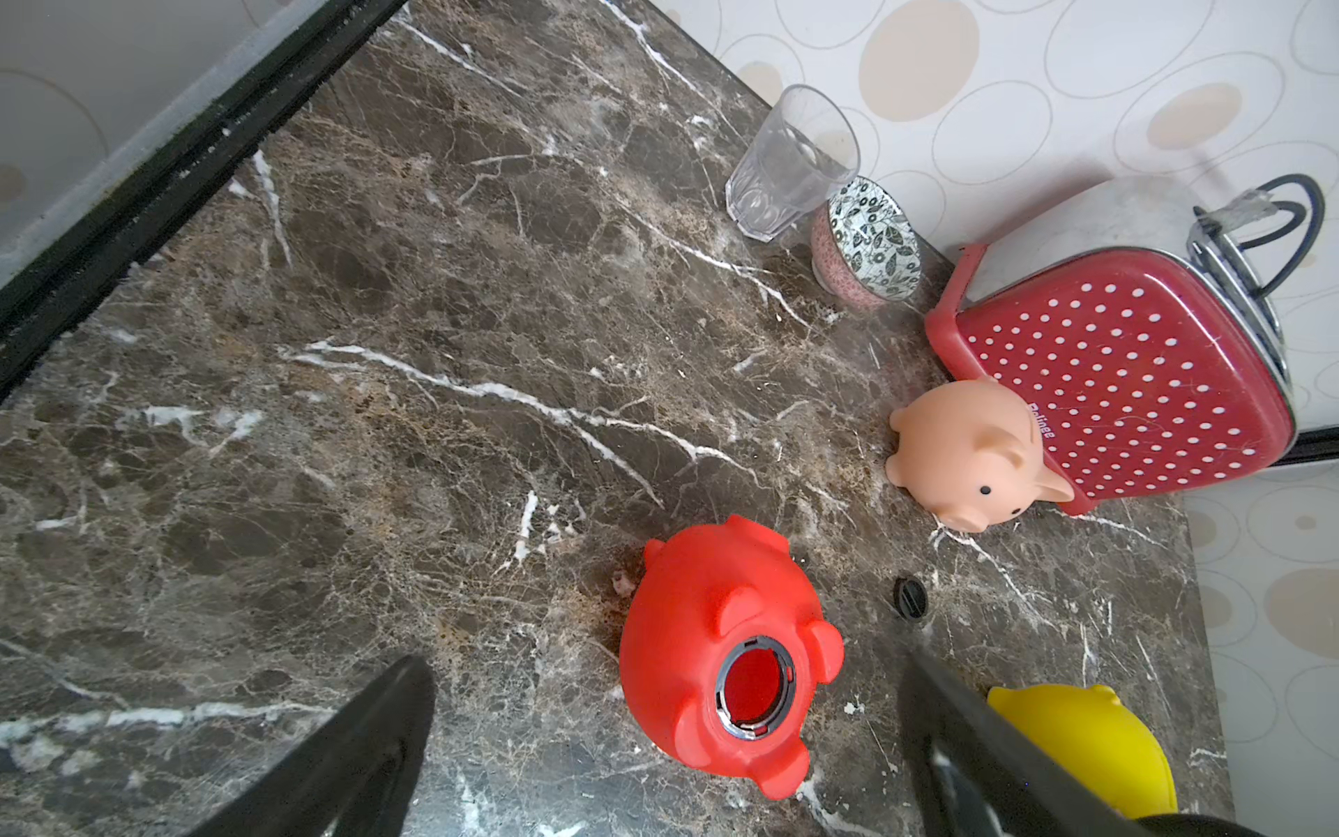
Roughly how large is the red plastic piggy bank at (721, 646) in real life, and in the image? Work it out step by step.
Actual size ~ 10.4 cm
Edges: (628, 617), (830, 681)
Apparent size = sqrt((830 - 628)**2 + (681 - 617)**2) = 212 px
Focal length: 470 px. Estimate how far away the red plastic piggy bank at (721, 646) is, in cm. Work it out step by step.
Depth = focal length * actual size / apparent size = 470 * 10.4 / 212 = 23.1 cm
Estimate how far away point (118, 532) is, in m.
0.21
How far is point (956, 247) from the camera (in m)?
0.60
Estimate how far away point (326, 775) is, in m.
0.07
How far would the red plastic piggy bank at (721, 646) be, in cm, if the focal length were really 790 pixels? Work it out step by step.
Depth = focal length * actual size / apparent size = 790 * 10.4 / 212 = 38.8 cm
